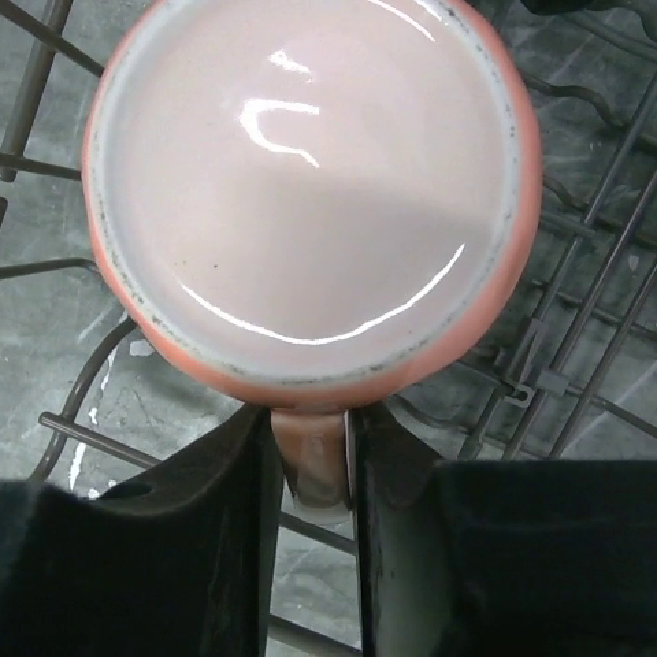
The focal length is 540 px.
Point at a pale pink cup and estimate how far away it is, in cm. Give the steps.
Position in the image: (312, 170)
Opposite edges: (122, 41), (482, 335)
Size in pixels = sqrt((482 - 122)^2 + (335 - 41)^2) = 465 px
Physical size: about 7.9 cm
Depth = focal length * physical size / size in pixels = 540 * 7.9 / 465 = 9.2 cm
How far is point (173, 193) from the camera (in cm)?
9.0
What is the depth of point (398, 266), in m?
0.089
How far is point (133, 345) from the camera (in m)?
0.193
